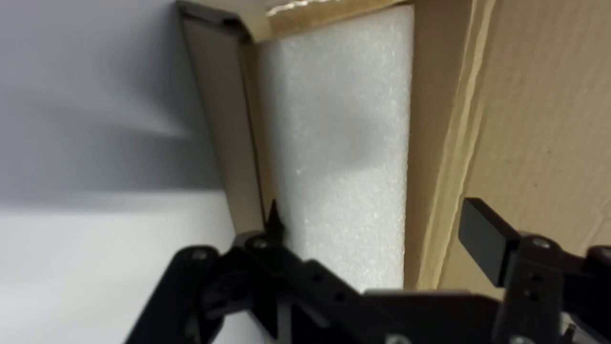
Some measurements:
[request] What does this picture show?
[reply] A black gripper is reaching toward an open cardboard box with a piece of white foam inside, next to a plain white surface.
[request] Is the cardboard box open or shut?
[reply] Open
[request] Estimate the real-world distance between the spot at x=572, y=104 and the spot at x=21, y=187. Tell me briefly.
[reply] Straight-line distance, the spot at x=572, y=104 to the spot at x=21, y=187: 25.3 cm.
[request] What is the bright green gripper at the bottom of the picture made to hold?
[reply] The gripper at the bottom is black, not bright green, and the picture doesn't show what it is made to hold.
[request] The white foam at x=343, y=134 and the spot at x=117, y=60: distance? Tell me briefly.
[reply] Straight-line distance, the white foam at x=343, y=134 to the spot at x=117, y=60: 8.5 cm.
